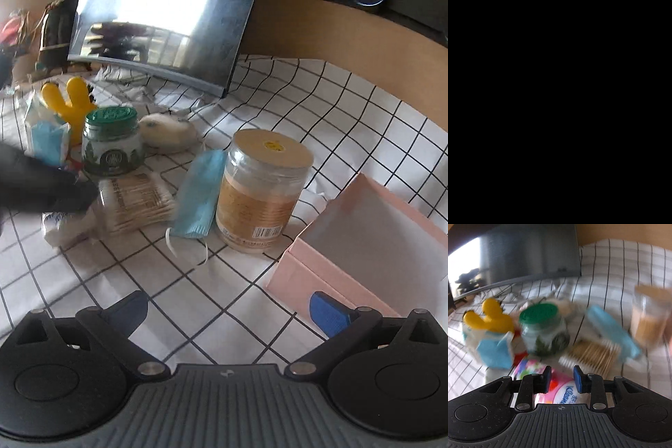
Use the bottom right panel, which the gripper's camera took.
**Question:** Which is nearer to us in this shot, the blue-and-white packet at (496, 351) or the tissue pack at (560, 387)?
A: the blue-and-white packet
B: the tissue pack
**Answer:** B

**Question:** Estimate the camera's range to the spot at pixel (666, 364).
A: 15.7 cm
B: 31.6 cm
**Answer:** A

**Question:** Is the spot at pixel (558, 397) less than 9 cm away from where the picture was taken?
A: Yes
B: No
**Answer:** B

